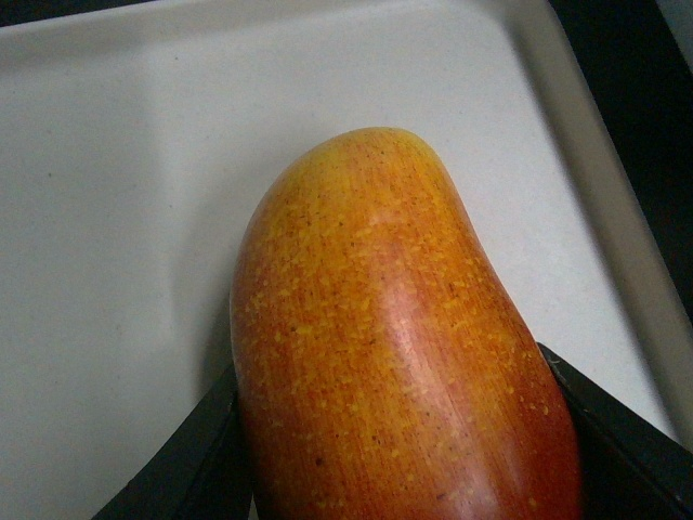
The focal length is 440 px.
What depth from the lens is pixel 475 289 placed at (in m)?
0.073

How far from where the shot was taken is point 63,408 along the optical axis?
11.1cm

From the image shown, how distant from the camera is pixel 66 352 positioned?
11.4 cm

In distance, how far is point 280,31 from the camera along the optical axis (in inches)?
5.40

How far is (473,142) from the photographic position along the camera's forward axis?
13.4 cm

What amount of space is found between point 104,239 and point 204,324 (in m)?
0.037

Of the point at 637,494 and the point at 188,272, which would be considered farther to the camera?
the point at 188,272

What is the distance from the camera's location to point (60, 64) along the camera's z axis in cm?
12.9

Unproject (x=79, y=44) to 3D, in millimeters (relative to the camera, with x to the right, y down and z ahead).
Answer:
(-82, -66, 128)

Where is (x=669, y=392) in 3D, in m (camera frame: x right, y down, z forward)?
(0.084, 0.034, 0.117)

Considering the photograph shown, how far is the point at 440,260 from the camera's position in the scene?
7.2 cm

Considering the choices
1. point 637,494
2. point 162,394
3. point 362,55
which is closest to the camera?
point 637,494

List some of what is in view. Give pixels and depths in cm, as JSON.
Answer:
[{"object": "dark red mango", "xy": [395, 337], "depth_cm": 6.4}]

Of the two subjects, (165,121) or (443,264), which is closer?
(443,264)

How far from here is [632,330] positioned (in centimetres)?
12.1

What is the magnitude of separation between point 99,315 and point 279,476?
78mm

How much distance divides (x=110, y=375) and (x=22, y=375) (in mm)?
23

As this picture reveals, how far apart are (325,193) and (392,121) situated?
0.227 feet
